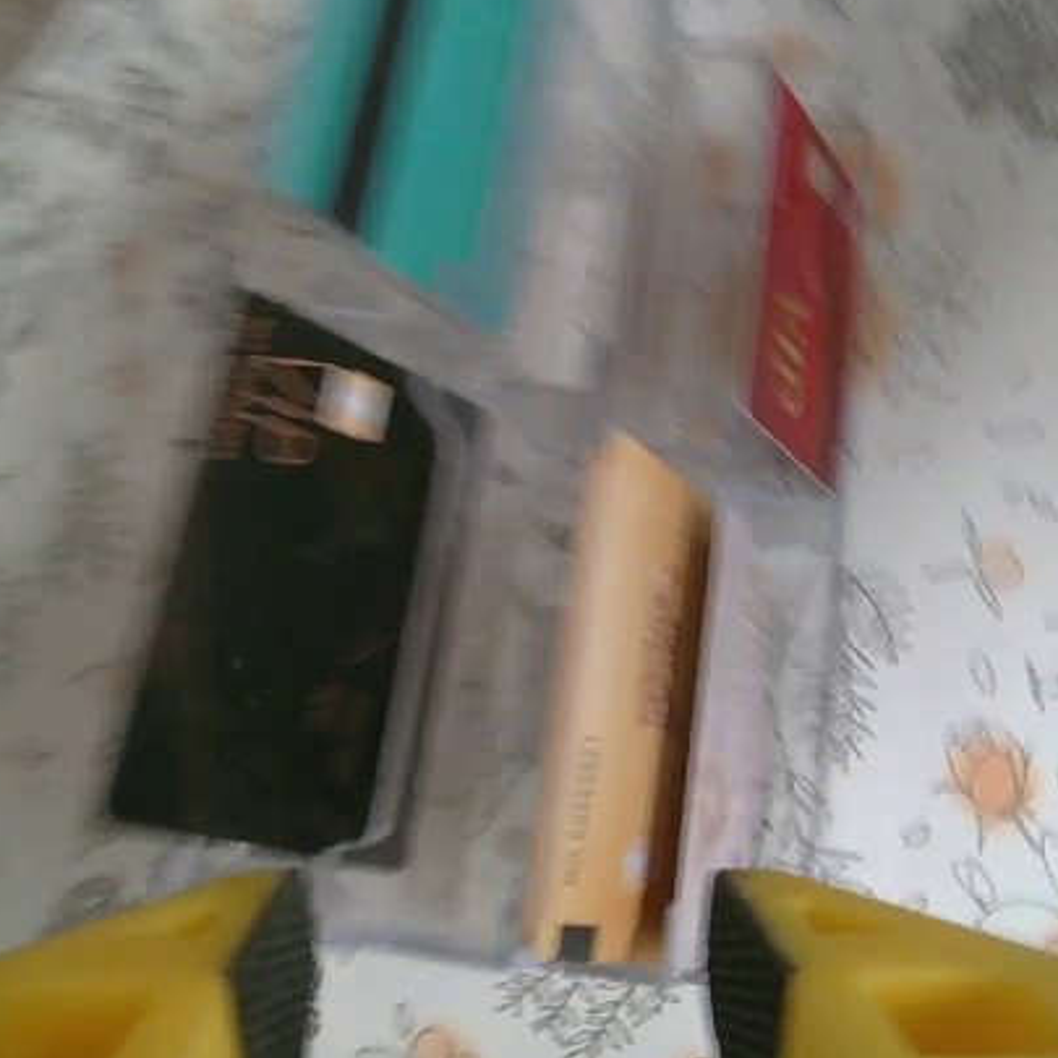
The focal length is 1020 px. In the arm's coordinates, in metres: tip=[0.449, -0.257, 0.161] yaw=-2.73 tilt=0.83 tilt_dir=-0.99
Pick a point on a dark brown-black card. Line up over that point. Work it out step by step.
Dark brown-black card: at (286, 609)
Going straight down, the gripper lands at: (599, 922)
Offset right in the picture ≈ -0.043 m
Offset up in the picture ≈ 0.047 m
Picture right, in the arm's axes = (cos(yaw), sin(yaw)) = (cos(-2.73), sin(-2.73)) = (-0.916, -0.400)
Picture up, in the arm's axes = (-sin(yaw), cos(yaw)) = (0.400, -0.916)
Move = offset right × picture right + offset up × picture up = -0.043 × (-0.916, -0.400) + 0.047 × (0.400, -0.916) = (0.058, -0.026) m
Target = tip + move = (0.449, -0.257) + (0.058, -0.026) = (0.507, -0.283) m
Distance to move = √(0.058² + (-0.026)²) = 0.064 m
Lined up before moving (within 0.02 m)? 0.064 ≥ 0.02, so no
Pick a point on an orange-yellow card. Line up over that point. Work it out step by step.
Orange-yellow card: at (612, 701)
Going straight down, the gripper lands at: (599, 922)
Offset right in the picture ≈ 0.005 m
Offset up in the picture ≈ 0.036 m
Picture right, in the arm's axes = (cos(yaw), sin(yaw)) = (cos(-2.73), sin(-2.73)) = (-0.916, -0.400)
Picture up, in the arm's axes = (-sin(yaw), cos(yaw)) = (0.400, -0.916)
Move = offset right × picture right + offset up × picture up = 0.005 × (-0.916, -0.400) + 0.036 × (0.400, -0.916) = (0.010, -0.035) m
Target = tip + move = (0.449, -0.257) + (0.010, -0.035) = (0.459, -0.292) m
Distance to move = √(0.010² + (-0.035)²) = 0.036 m
Lined up before moving (within 0.02 m)? 0.036 ≥ 0.02, so no
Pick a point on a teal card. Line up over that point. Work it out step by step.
Teal card: at (429, 100)
Going straight down, the gripper lands at: (599, 922)
Offset right in the picture ≈ -0.020 m
Offset up in the picture ≈ 0.143 m
Picture right, in the arm's axes = (cos(yaw), sin(yaw)) = (cos(-2.73), sin(-2.73)) = (-0.916, -0.400)
Picture up, in the arm's axes = (-sin(yaw), cos(yaw)) = (0.400, -0.916)
Move = offset right × picture right + offset up × picture up = -0.020 × (-0.916, -0.400) + 0.143 × (0.400, -0.916) = (0.076, -0.123) m
Target = tip + move = (0.449, -0.257) + (0.076, -0.123) = (0.525, -0.380) m
Distance to move = √(0.076² + (-0.123)²) = 0.145 m
Lined up before moving (within 0.02 m)? 0.145 ≥ 0.02, so no
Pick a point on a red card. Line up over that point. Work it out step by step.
Red card: at (803, 283)
Going straight down, the gripper lands at: (599, 922)
Offset right in the picture ≈ 0.050 m
Offset up in the picture ≈ 0.135 m
Picture right, in the arm's axes = (cos(yaw), sin(yaw)) = (cos(-2.73), sin(-2.73)) = (-0.916, -0.400)
Picture up, in the arm's axes = (-sin(yaw), cos(yaw)) = (0.400, -0.916)
Move = offset right × picture right + offset up × picture up = 0.050 × (-0.916, -0.400) + 0.135 × (0.400, -0.916) = (0.008, -0.144) m
Target = tip + move = (0.449, -0.257) + (0.008, -0.144) = (0.457, -0.401) m
Distance to move = √(0.008² + (-0.144)²) = 0.144 m
Lined up before moving (within 0.02 m)? 0.144 ≥ 0.02, so no
